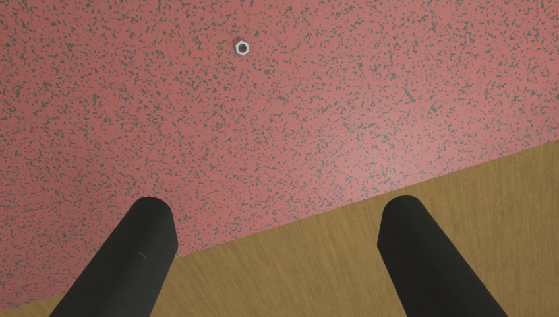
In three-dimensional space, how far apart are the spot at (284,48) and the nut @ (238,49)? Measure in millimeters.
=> 48mm
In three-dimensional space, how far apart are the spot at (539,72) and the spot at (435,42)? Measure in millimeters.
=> Around 124mm.
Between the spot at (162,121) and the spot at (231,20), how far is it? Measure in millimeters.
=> Best guess: 135mm.
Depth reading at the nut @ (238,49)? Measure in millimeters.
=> Estimated at 305mm.
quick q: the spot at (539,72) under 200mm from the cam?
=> No.
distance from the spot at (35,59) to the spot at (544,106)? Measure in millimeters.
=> Estimated: 560mm.
